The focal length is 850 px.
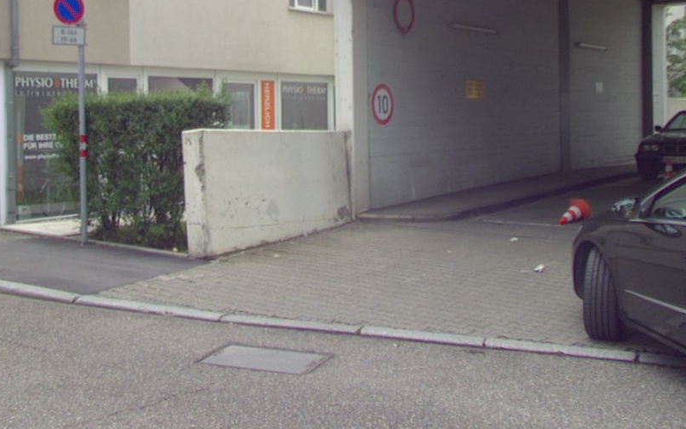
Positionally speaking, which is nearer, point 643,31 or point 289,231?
point 289,231

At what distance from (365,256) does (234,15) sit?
8.37 metres

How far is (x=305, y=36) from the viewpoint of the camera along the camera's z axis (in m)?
18.1

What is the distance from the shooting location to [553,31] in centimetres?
1633

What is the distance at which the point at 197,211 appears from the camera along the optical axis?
9.13m

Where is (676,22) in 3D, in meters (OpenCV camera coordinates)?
(9.29, -5.28, 24.69)

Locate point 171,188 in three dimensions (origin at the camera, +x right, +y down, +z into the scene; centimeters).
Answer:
(-195, -28, 949)

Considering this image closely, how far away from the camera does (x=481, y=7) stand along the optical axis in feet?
45.8

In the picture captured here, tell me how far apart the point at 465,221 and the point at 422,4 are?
3.23 metres

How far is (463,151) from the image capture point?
539 inches

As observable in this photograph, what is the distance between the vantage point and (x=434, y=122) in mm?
12883

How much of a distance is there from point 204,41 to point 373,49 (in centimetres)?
520

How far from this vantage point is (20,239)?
10973mm

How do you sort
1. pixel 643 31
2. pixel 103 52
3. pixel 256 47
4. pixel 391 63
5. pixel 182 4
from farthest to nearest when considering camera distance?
pixel 643 31 > pixel 256 47 > pixel 182 4 > pixel 103 52 > pixel 391 63

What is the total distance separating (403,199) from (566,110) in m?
6.06

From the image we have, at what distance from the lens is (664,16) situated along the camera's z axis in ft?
71.5

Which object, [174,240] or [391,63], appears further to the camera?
[391,63]

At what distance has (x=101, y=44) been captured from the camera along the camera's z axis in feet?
44.4

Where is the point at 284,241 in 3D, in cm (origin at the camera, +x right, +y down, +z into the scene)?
(-70, 31, 1017)

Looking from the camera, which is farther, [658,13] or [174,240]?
[658,13]

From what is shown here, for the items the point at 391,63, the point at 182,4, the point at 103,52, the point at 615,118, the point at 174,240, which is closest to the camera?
the point at 174,240

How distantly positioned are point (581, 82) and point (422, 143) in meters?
6.25

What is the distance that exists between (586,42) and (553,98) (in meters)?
1.97
